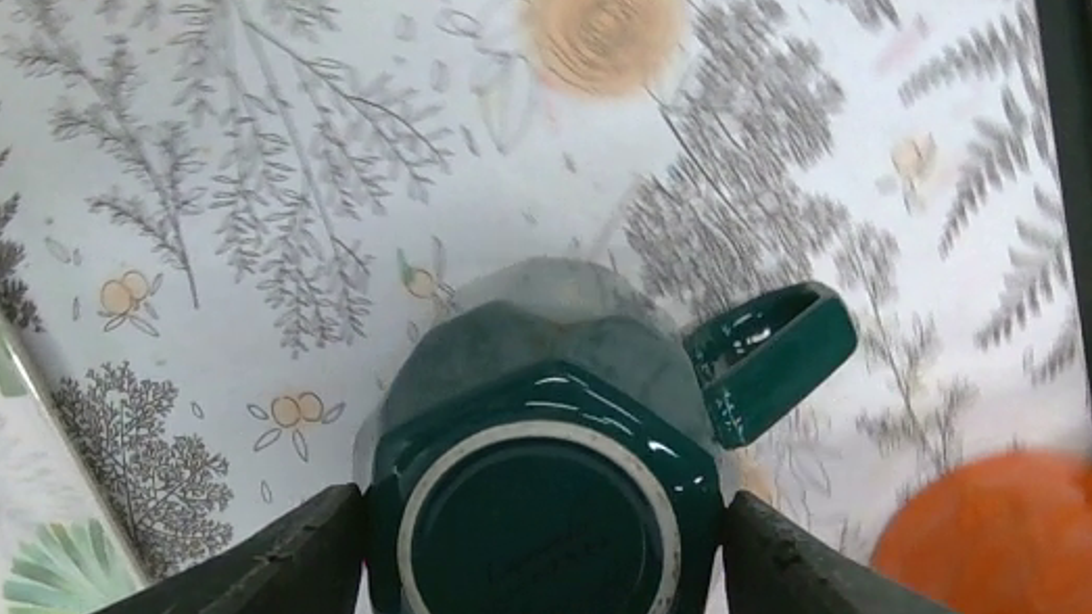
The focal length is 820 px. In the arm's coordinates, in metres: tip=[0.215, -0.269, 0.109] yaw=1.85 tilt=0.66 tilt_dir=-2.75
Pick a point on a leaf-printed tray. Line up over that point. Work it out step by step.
Leaf-printed tray: at (1, 544)
Where the gripper would land: (539, 512)
Error right in the picture ≈ -0.184 m
Error up in the picture ≈ -0.050 m
Picture right, in the arm's axes = (cos(yaw), sin(yaw)) = (cos(1.85), sin(1.85)) = (-0.276, 0.961)
Picture up, in the arm's axes = (-sin(yaw), cos(yaw)) = (-0.961, -0.276)
Move = error right · picture right + error up · picture up = -0.184 · (-0.276, 0.961) + (-0.050) · (-0.961, -0.276) = (0.099, -0.163) m
Target = tip + move = (0.215, -0.269) + (0.099, -0.163) = (0.314, -0.432) m
Length of the move = √(0.099² + (-0.163)²) = 0.191 m
Lined up before moving (within 0.02 m)? 0.191 ≥ 0.02, so no
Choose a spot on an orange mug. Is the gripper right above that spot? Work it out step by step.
Orange mug: at (1078, 556)
Where the gripper would land: (539, 512)
Error right in the picture ≈ 0.119 m
Error up in the picture ≈ -0.020 m
Picture right, in the arm's axes = (cos(yaw), sin(yaw)) = (cos(1.85), sin(1.85)) = (-0.276, 0.961)
Picture up, in the arm's axes = (-sin(yaw), cos(yaw)) = (-0.961, -0.276)
Move = error right · picture right + error up · picture up = 0.119 · (-0.276, 0.961) + (-0.020) · (-0.961, -0.276) = (-0.014, 0.120) m
Target = tip + move = (0.215, -0.269) + (-0.014, 0.120) = (0.201, -0.149) m
Length of the move = √((-0.014)² + 0.120²) = 0.121 m
Lined up (within 0.02 m)? 0.121 ≥ 0.02, so no
